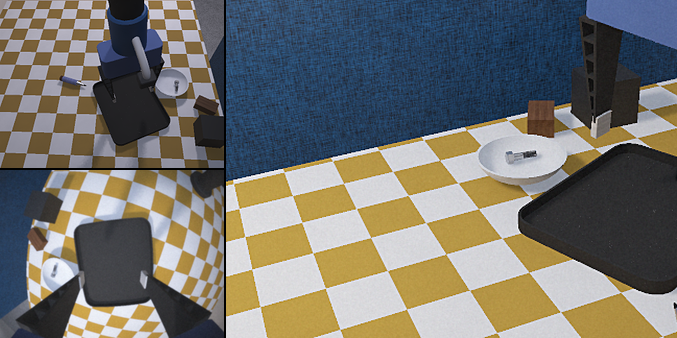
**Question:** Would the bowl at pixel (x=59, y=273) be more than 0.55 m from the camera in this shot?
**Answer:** nope

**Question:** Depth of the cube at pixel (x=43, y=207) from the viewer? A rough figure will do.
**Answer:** 0.15 m

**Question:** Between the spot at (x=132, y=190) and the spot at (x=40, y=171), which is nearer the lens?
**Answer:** the spot at (x=132, y=190)

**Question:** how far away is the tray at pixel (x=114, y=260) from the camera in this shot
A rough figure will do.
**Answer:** 0.22 m

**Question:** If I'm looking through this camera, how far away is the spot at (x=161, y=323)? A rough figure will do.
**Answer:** 0.25 m

